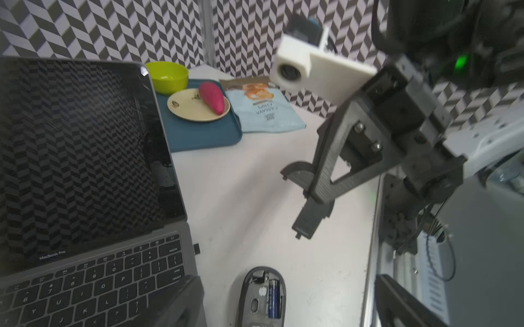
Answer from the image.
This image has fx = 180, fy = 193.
Input: Were this image turned on its side counterclockwise, would the upturned black oval mouse at (x=262, y=297) be shown below or above the slim dark-grey metal laptop at (x=85, y=283)?
Output: Above.
Input: If the upturned black oval mouse at (x=262, y=297) were nudged slightly to the right from the camera's view, would the upturned black oval mouse at (x=262, y=297) and the slim dark-grey metal laptop at (x=85, y=283) end up closer together or further apart?
Output: Further apart.
